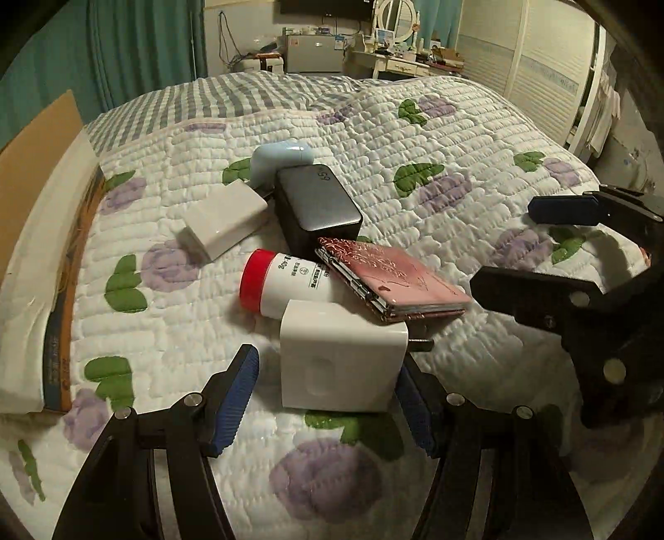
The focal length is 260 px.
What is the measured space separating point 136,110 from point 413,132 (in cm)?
39.2

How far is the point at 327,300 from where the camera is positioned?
120 mm

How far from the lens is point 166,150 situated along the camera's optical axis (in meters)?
0.186

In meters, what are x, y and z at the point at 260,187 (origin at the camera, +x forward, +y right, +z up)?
(0.178, -0.046, 0.072)

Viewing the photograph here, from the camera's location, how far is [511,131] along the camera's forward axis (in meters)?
0.170

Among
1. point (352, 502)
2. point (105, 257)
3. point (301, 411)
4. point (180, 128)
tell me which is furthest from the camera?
point (180, 128)

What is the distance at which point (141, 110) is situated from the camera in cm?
24.0

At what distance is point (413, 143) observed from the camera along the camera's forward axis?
0.200m

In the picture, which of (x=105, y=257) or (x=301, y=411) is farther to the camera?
(x=105, y=257)

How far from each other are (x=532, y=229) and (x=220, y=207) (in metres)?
0.208

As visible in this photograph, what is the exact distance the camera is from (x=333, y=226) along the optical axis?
144mm

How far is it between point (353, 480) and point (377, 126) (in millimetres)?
277

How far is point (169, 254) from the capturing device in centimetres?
15.3

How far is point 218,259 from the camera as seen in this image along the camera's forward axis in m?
0.162

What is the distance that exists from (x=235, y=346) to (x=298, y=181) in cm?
11.0

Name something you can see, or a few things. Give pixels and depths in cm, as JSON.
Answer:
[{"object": "quilted bed", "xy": [477, 137], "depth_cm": 18.2}, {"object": "black power bank", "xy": [316, 208], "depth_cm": 14.9}, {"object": "white cube charger", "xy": [338, 359], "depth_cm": 9.9}]

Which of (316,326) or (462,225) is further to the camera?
(462,225)

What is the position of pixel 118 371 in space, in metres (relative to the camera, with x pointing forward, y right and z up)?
(0.102, -0.112, -0.048)
